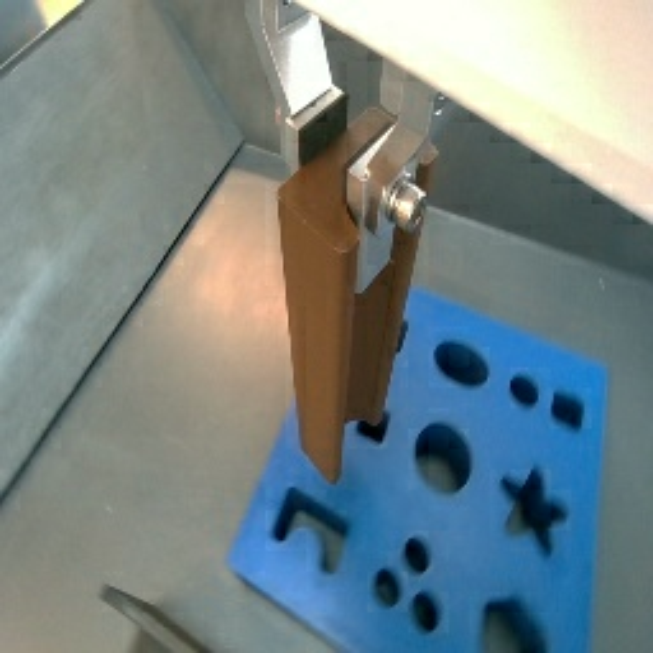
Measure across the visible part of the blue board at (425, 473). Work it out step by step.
True size ≈ 24.1 cm
Opposite edges: (269, 463), (597, 484)
Apparent size = √((597 − 269)² + (484 − 463)²) = 329 px
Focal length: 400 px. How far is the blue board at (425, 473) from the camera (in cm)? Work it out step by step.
Depth = focal length × true size ÷ apparent size = 400 × 24.1 ÷ 329 = 29.3 cm
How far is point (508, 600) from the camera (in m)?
0.260
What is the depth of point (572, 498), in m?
0.281
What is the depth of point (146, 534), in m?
0.341
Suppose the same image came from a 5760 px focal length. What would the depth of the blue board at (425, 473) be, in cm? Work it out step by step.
Depth = focal length × true size ÷ apparent size = 5760 × 24.1 ÷ 329 = 421.9 cm
